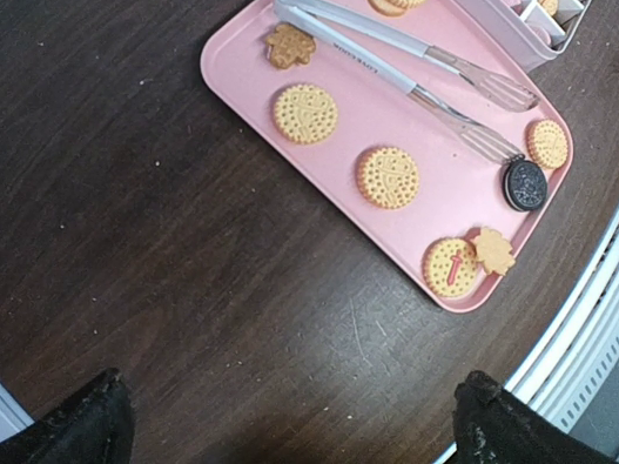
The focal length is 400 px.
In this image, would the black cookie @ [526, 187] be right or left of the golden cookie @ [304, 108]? right
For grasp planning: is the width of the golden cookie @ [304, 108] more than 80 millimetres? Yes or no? no
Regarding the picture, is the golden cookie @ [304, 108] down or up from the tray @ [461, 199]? up
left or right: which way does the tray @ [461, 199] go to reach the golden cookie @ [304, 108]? left
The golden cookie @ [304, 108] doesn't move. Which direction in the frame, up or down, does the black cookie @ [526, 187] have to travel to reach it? up
